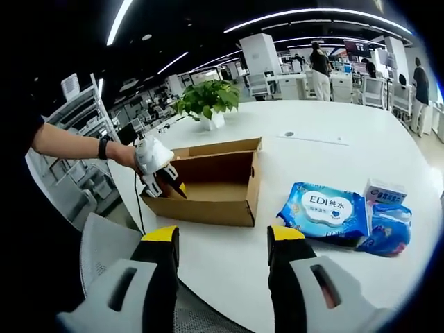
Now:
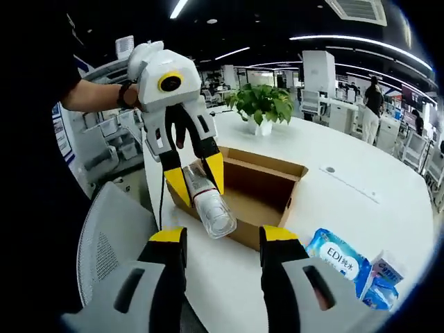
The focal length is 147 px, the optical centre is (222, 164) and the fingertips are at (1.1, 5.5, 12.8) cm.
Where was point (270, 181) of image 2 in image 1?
[230, 161]
